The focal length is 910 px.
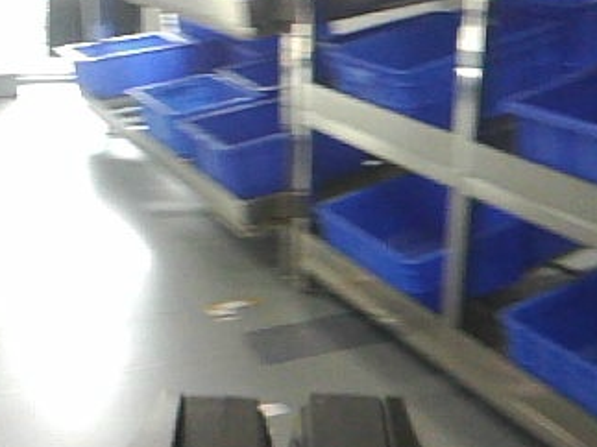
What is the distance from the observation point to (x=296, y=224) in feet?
7.996

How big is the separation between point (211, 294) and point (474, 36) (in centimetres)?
106.1

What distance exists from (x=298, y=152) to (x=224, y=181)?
29.5cm

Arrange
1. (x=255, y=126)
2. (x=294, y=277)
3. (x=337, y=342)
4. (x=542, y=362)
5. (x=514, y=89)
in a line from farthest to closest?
(x=255, y=126) > (x=294, y=277) > (x=337, y=342) > (x=514, y=89) > (x=542, y=362)

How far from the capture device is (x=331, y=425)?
0.106 m

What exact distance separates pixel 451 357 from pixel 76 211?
1551 mm

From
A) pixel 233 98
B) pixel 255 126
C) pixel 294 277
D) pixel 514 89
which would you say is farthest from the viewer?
pixel 233 98

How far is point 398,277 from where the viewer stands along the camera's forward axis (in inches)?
81.00

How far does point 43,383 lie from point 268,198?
2.777ft

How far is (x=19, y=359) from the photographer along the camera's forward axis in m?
2.047

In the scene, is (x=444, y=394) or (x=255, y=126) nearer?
(x=444, y=394)

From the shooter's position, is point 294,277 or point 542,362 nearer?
point 542,362

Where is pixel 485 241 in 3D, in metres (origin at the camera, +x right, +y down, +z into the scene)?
(0.409, 0.039, 2.027)

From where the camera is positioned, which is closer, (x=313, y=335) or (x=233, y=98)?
(x=313, y=335)

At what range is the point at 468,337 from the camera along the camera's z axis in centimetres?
187.1

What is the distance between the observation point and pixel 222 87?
10.578 feet

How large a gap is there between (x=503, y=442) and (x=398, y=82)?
0.768 metres

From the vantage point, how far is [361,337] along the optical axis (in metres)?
2.232

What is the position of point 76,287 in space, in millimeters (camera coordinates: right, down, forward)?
(-600, 172, 2436)

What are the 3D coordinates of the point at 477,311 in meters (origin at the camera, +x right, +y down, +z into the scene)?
(0.376, 0.185, 1.934)

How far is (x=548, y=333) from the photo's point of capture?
1798mm

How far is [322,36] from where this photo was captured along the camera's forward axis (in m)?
2.248

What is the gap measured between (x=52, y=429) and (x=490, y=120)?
3.444 ft
